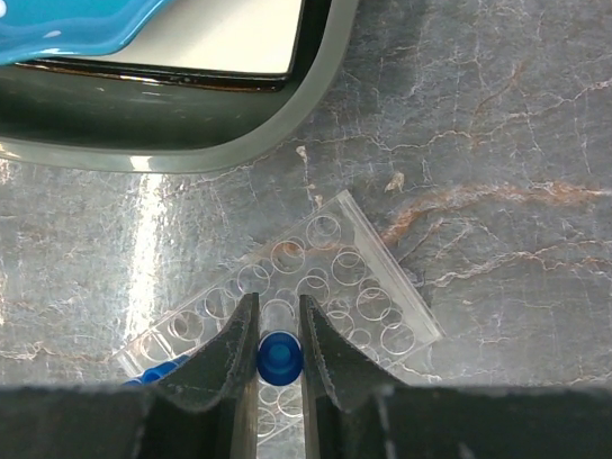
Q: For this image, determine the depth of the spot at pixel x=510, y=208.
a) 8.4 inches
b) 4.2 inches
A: a)
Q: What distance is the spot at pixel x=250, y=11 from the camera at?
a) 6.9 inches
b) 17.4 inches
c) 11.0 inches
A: a)
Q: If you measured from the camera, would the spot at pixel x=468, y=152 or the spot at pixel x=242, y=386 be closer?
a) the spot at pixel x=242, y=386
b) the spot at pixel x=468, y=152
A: a)
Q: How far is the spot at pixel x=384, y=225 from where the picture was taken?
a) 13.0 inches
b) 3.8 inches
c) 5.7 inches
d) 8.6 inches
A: d)
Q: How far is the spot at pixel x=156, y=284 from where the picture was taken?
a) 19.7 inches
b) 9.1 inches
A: b)
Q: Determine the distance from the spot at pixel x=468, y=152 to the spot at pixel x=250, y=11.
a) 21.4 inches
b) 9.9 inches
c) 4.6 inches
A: c)
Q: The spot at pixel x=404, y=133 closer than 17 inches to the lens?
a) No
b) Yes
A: b)
